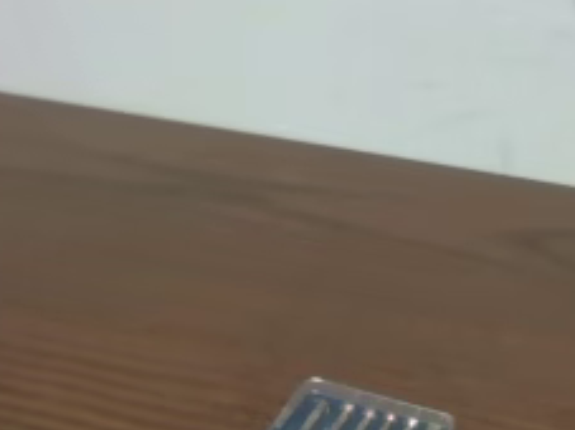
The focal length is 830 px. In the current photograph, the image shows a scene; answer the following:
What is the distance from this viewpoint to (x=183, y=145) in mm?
648

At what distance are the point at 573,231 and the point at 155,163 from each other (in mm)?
295

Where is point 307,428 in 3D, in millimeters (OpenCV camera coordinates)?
(9, 91, 354)

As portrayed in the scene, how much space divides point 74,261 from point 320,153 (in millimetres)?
210

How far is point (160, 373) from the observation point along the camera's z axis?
1.322ft

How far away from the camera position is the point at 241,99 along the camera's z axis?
0.658 m

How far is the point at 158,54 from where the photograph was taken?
2.192 feet

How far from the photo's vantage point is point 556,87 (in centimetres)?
55.9

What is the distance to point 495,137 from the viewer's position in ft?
1.943

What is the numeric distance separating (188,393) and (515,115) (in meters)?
0.320

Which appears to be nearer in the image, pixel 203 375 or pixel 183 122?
pixel 203 375

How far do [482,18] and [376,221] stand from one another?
159 mm

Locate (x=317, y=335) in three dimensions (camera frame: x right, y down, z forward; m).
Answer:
(0.016, 0.062, 0.427)

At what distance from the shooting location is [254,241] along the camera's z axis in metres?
0.517

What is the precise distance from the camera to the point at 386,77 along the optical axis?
60.5cm

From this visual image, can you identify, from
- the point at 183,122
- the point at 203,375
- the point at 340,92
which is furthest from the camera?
the point at 183,122

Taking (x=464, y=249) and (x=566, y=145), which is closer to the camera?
(x=464, y=249)

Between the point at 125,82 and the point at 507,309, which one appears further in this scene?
the point at 125,82

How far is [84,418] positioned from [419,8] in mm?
352

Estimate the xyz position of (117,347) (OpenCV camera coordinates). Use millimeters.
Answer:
(-78, 65, 423)

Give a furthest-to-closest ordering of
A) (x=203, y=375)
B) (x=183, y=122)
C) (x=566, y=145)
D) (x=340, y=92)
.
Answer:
(x=183, y=122), (x=340, y=92), (x=566, y=145), (x=203, y=375)

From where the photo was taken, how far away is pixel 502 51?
0.564 m

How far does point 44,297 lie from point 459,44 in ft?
1.021
